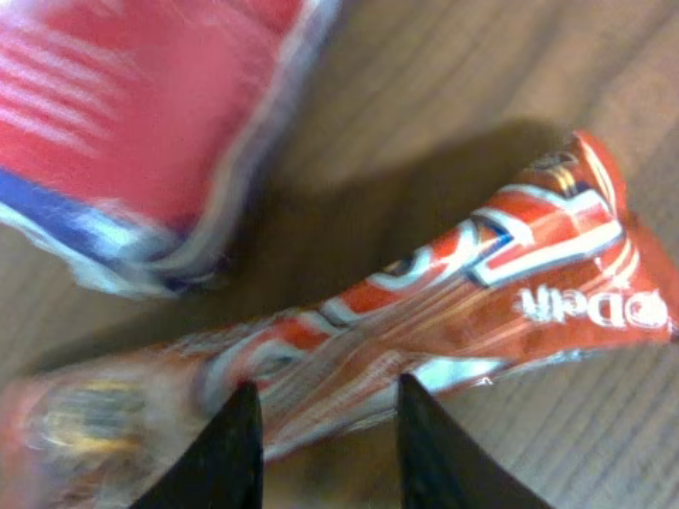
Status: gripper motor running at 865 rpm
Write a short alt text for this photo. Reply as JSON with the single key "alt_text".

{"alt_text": "A gripper's dark fingers above a long, shiny orange-red wrapper on a brown wood-grain surface, with a blurry red and blue packet nearby."}

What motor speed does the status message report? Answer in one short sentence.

The gripper motor is running at 865 rpm.

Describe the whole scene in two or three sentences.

A long, shiny orange-red wrapper with white markings lies diagonally across a brown wood-grain surface. A blurry red and blue packet is partly in view at the upper left. Two dark gripper fingers reach in from the bottom edge.

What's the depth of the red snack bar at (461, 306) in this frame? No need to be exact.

97 millimeters

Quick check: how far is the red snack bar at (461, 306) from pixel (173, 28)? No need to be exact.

84 millimeters

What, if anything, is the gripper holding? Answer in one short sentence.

The gripper's fingers are apart and don't appear to be holding anything.

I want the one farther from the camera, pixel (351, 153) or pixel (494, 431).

pixel (351, 153)

